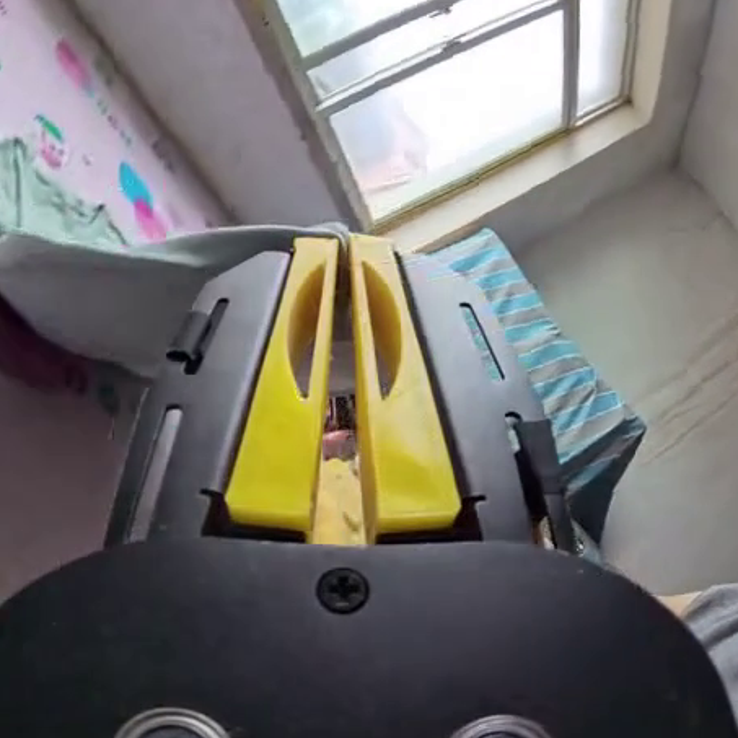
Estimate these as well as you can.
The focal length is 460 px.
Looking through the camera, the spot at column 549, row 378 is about 6.2 ft away.
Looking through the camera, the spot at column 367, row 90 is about 5.6 ft away.
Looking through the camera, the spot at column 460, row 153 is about 7.6 ft away.
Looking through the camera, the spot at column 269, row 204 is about 5.9 ft away.
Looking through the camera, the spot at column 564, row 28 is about 5.7 ft away.
